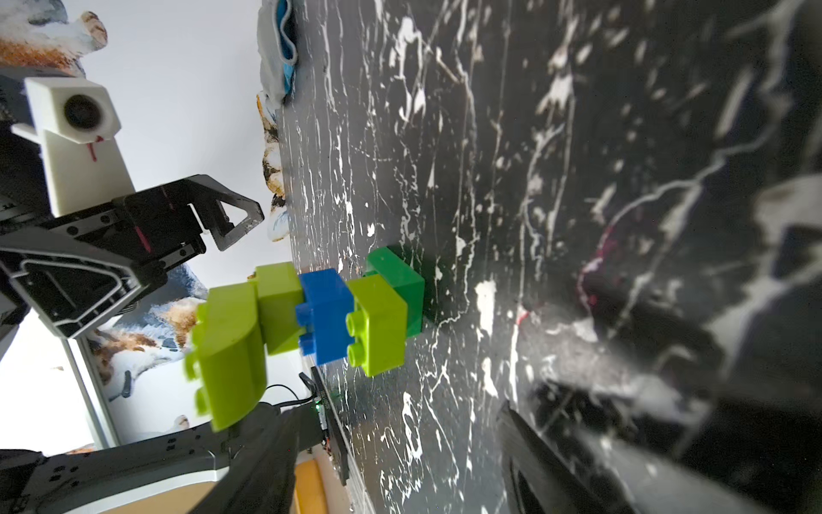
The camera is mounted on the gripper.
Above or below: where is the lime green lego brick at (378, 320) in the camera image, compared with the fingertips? above
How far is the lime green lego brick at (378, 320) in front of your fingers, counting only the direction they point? 3.6 cm
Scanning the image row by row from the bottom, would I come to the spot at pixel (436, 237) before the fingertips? no
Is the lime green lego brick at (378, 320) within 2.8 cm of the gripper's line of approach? yes
